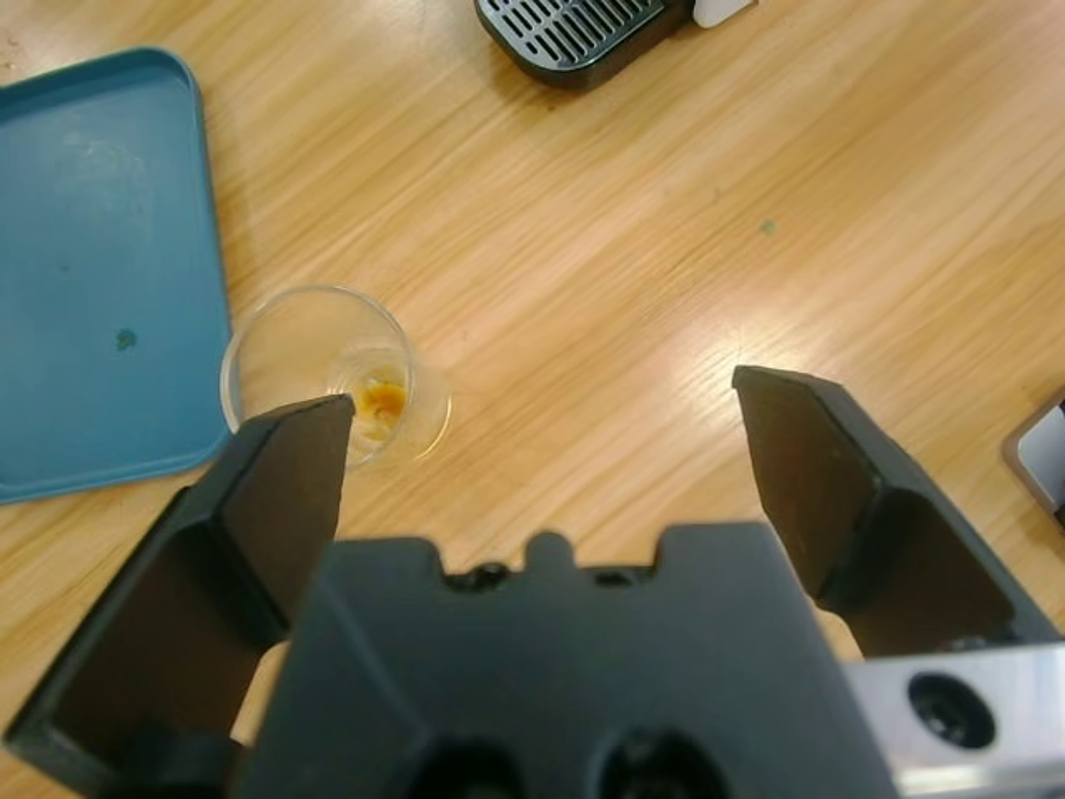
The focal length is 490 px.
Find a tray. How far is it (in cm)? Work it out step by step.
Pixel: (112, 283)
Endpoints: (114, 54), (114, 481)
Size in the image = 481 − 54 = 427 px
True size ≈ 24.0 cm
Depth = focal length × true size / size in the image = 490 × 24.0 / 427 = 27.5 cm
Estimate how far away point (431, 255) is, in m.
0.27
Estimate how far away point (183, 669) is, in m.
0.07
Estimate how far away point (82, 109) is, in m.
0.28
